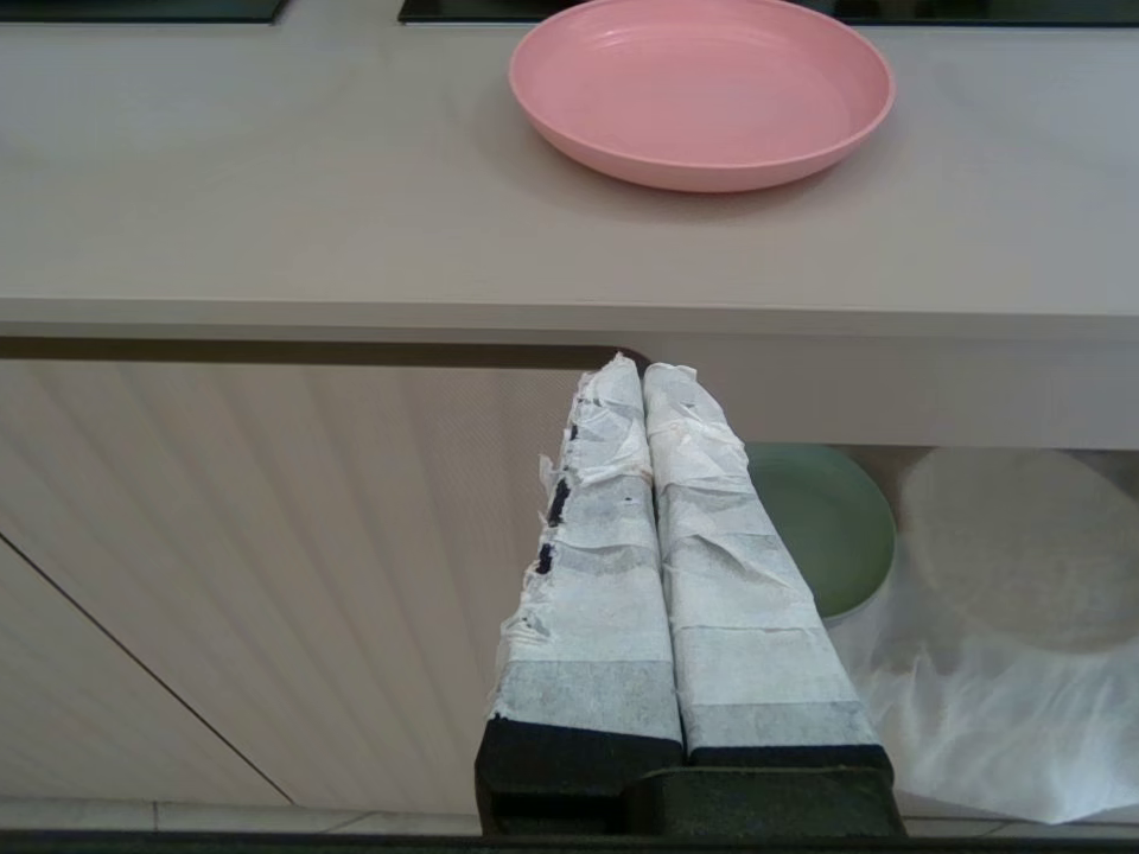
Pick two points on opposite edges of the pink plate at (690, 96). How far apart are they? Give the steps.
True span: about 18.5 cm
Edges: (515, 96), (893, 96)
Apparent span = 893 - 515 = 378 px
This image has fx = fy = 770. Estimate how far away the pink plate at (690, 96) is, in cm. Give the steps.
Depth = focal length * true span / apparent span = 770 * 18.5 / 378 = 37.7 cm
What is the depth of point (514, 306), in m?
0.312
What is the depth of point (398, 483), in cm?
39.6
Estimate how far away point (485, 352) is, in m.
0.332
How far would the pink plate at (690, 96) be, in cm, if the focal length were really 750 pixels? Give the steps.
Depth = focal length * true span / apparent span = 750 * 18.5 / 378 = 36.7 cm
